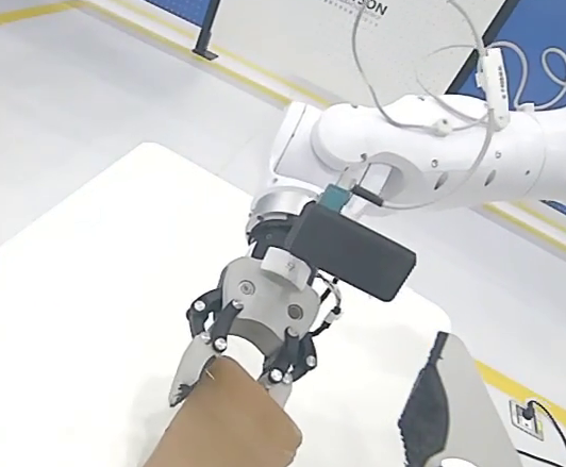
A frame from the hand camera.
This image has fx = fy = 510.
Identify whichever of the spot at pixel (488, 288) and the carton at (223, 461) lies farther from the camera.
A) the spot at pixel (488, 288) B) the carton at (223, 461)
A
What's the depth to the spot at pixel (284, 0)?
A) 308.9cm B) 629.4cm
A
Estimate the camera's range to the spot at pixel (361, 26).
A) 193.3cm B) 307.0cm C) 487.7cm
B
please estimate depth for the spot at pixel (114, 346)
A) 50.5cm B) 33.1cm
A
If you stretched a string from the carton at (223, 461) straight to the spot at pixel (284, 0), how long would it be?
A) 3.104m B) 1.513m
A
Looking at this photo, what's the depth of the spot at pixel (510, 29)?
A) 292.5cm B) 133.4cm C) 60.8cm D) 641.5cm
A
